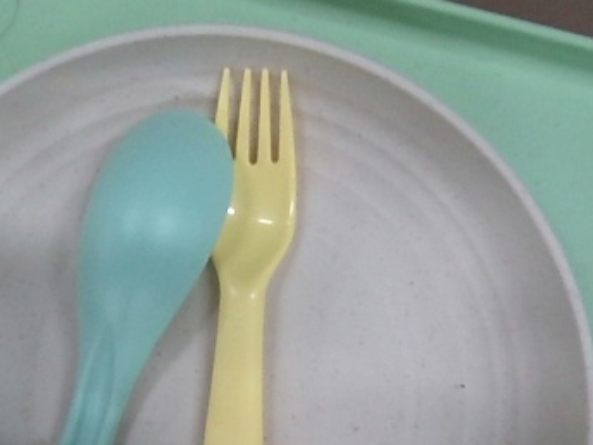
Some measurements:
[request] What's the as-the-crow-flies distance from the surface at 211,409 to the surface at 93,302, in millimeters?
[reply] 42 mm
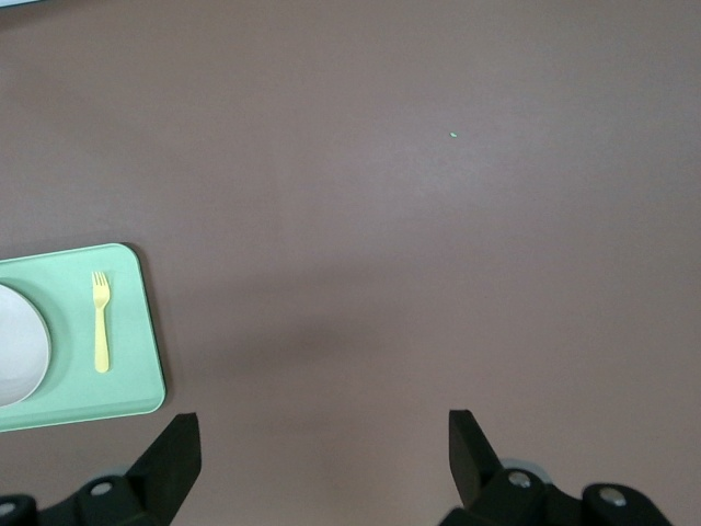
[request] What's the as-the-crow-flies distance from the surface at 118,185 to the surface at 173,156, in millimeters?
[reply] 95 mm
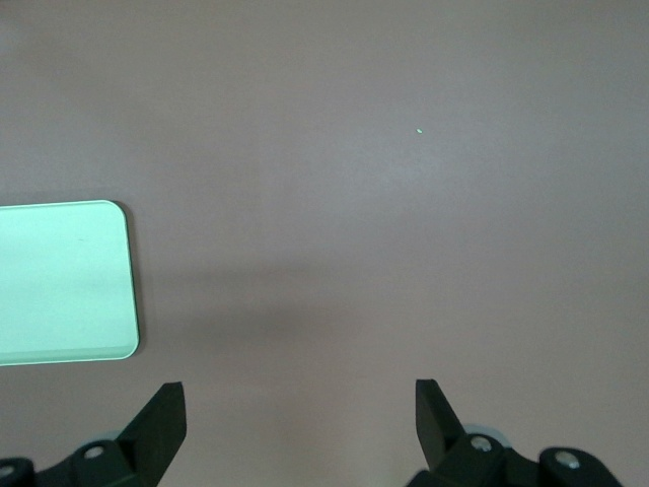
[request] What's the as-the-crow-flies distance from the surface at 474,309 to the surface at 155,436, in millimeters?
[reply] 596 mm
